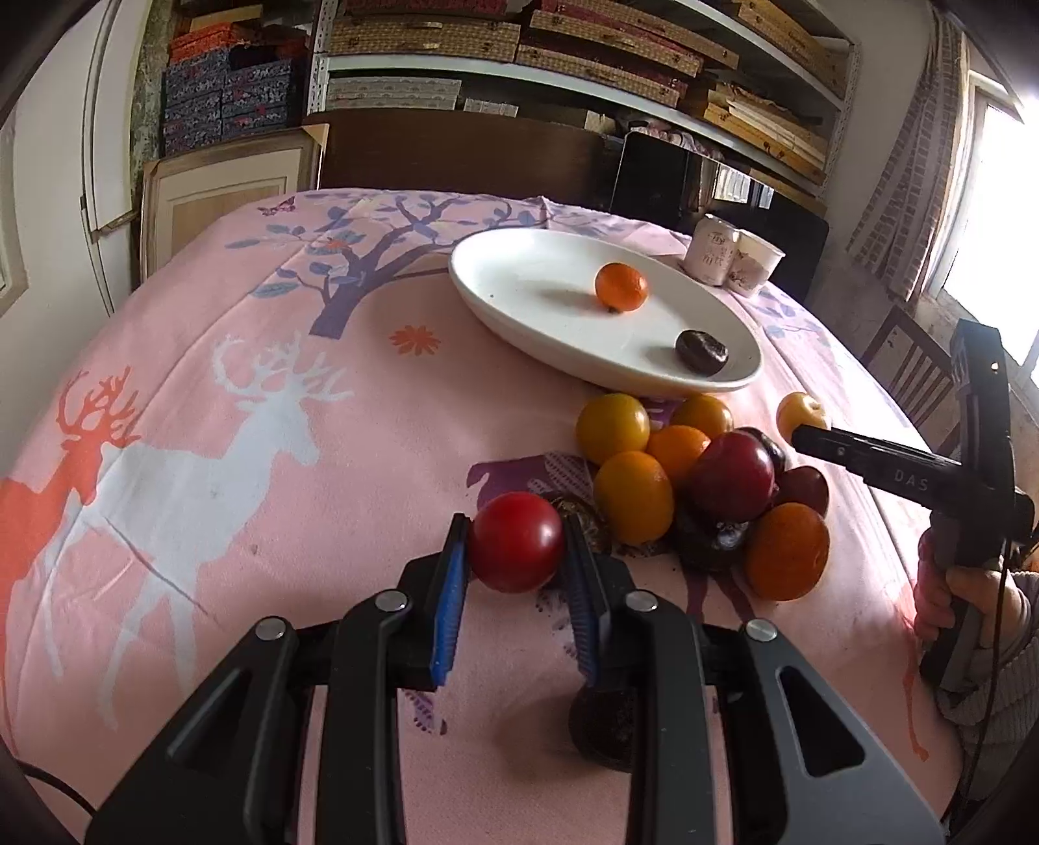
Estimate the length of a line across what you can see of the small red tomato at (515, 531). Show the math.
Actual size ≈ 2.8 cm
Edge pixels: (515, 492), (515, 592)
Apparent size = 592 − 492 = 100 px
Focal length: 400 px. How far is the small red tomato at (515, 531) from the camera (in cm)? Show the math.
Depth = focal length × actual size / apparent size = 400 × 2.8 / 100 = 11.2 cm
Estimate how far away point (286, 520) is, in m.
0.14
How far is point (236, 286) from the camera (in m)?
0.26
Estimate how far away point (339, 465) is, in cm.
16.9
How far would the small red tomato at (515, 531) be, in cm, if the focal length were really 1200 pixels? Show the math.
Depth = focal length × actual size / apparent size = 1200 × 2.8 / 100 = 33.6 cm
